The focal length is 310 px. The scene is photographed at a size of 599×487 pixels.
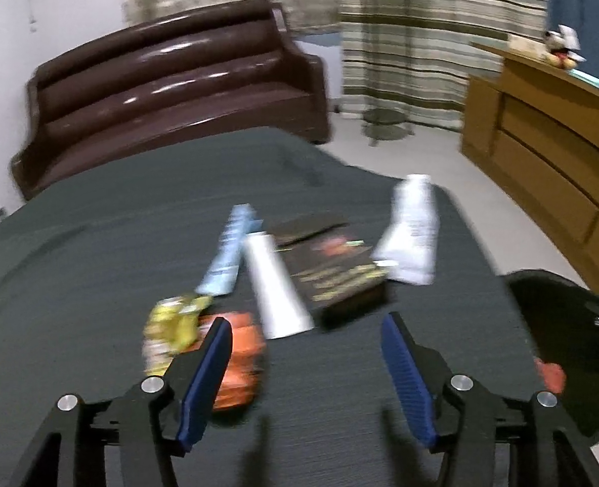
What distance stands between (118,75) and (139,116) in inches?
13.29

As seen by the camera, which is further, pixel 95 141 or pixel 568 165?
pixel 95 141

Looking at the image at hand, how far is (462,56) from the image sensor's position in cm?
141.3

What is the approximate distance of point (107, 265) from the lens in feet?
0.830

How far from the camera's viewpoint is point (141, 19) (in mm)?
1527

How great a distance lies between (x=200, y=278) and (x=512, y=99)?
4.532ft

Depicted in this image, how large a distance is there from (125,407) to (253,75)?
6.613 ft

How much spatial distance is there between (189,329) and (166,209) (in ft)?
0.593

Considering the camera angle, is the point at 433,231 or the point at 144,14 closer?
the point at 433,231

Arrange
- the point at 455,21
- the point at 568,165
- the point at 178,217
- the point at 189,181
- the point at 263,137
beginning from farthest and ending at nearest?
the point at 455,21 → the point at 568,165 → the point at 263,137 → the point at 189,181 → the point at 178,217

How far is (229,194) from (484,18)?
6.050 feet

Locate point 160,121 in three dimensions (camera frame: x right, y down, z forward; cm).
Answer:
(-76.8, -67.3, 150.1)

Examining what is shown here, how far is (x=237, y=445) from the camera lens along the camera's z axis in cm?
13.3

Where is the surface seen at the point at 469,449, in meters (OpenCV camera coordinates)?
(0.036, 0.044, 0.048)

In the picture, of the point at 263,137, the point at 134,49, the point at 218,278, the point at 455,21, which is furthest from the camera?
the point at 134,49

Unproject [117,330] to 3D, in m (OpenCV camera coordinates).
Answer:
(-0.135, 0.064, 0.195)

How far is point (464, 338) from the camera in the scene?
164 millimetres

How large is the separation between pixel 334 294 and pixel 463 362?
88 mm

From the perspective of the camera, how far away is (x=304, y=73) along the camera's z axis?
1532 millimetres

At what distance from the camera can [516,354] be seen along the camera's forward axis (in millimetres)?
147

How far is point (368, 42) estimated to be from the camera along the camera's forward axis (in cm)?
160.2

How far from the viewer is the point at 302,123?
162.9cm

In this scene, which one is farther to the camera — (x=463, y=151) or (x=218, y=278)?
(x=463, y=151)
